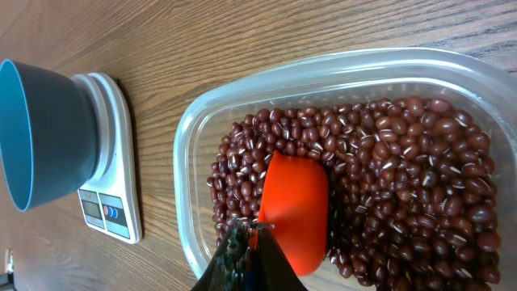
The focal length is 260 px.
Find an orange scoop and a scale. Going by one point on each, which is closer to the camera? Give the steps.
Orange scoop: pixel (295, 196), depth ≈ 12.0 cm
Scale: pixel (108, 198), depth ≈ 33.9 cm
Comparison: 12.0 < 33.9
Closer to the camera: orange scoop
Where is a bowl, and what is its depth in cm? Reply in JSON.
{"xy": [350, 77], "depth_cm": 9.7}
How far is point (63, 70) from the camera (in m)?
0.476
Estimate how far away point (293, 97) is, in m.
0.125
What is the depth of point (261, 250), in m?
0.074
